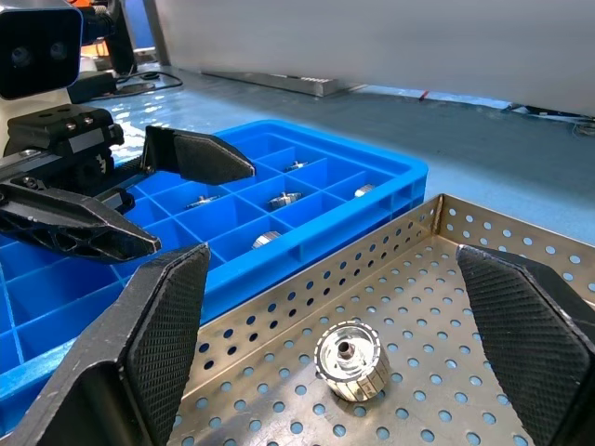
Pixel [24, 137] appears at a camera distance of 16 cm.
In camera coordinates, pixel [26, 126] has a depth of 16 cm.
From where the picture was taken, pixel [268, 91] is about 85 cm away.
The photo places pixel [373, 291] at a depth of 26 cm.
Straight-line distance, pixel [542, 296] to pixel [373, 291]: 20 cm.
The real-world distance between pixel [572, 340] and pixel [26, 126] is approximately 20 cm.
